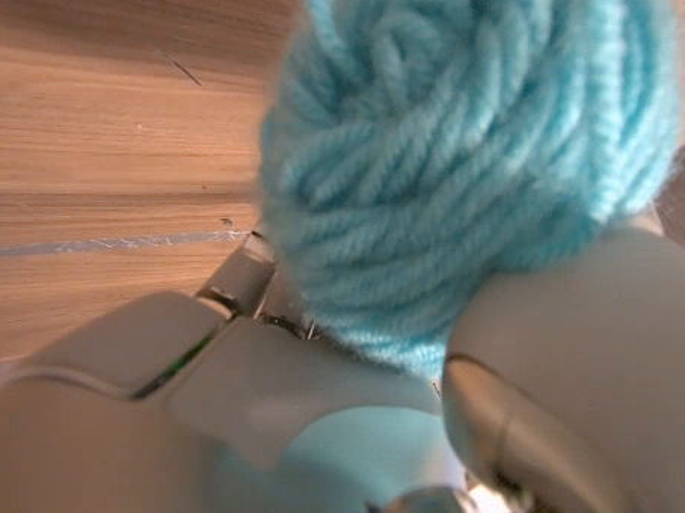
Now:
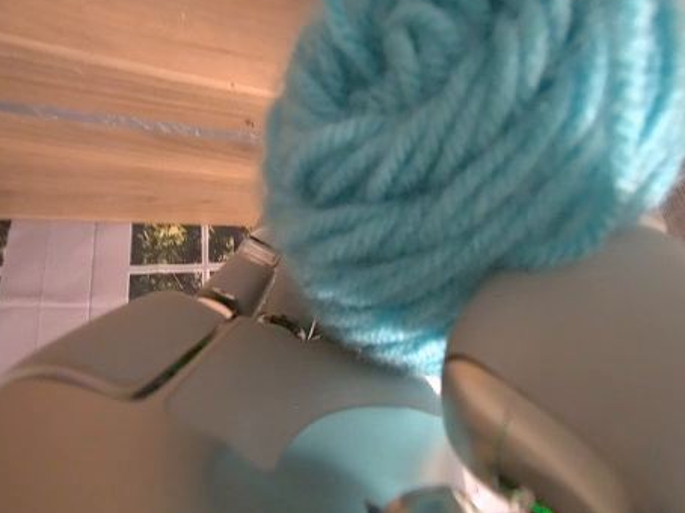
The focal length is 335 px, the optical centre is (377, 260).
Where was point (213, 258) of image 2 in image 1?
hidden
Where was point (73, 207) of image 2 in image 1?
[29, 343]
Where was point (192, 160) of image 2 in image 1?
[165, 269]
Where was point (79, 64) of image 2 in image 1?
[20, 196]
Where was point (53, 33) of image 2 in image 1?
out of view
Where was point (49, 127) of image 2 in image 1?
out of view
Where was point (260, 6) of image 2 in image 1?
[228, 104]
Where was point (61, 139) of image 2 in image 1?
[6, 277]
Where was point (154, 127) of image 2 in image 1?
[118, 244]
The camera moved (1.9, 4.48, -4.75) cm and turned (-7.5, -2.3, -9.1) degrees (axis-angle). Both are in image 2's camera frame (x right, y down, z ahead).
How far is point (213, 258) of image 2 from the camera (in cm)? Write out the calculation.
In image 1: hidden, so can't triangulate
Depth ≈ 63.5 cm
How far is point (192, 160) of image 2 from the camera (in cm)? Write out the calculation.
In image 1: (165, 269)
Lens distortion: small, but non-square pixels can throw off triangulation
Depth ≈ 47.4 cm
